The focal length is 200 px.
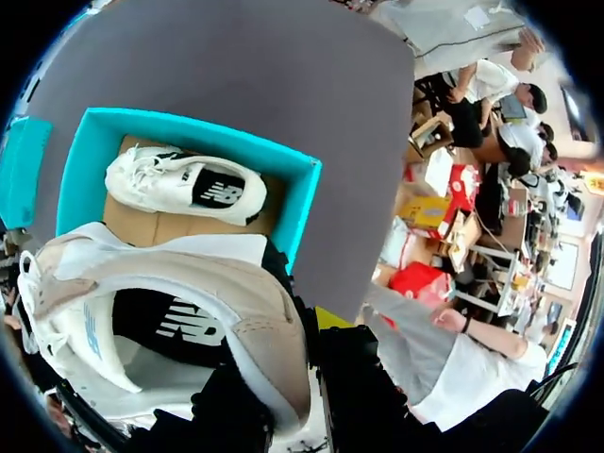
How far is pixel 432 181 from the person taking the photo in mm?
1093

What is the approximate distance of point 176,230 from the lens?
300 millimetres

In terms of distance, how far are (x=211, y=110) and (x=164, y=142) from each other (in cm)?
10.4

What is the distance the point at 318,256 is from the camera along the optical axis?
380mm

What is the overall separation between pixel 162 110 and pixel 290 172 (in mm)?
292

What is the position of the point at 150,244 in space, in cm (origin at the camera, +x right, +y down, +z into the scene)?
(-27.0, 2.5, 28.7)

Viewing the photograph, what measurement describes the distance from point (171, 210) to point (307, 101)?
31.4 centimetres

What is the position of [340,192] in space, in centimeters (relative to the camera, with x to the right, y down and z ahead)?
(7.7, -7.3, 37.5)

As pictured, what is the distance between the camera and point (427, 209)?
3.625 feet

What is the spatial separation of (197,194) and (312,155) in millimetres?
214

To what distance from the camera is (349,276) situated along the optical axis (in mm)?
405

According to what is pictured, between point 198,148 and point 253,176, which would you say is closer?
point 253,176

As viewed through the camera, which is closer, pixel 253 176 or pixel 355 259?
pixel 253 176

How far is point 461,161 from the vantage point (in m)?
1.47

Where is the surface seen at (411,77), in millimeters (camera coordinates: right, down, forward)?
(330, -457, 393)

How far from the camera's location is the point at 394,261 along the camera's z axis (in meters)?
1.30

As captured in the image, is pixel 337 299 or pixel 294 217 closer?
pixel 294 217

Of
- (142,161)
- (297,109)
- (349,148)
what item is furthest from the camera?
(349,148)

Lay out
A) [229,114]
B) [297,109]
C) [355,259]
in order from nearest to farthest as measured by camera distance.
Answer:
[229,114] < [297,109] < [355,259]

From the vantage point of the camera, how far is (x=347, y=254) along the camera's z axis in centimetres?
39.7

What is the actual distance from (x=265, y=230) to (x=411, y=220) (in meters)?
1.15

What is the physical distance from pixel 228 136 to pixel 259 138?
3.4 centimetres

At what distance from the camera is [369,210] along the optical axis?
397 mm
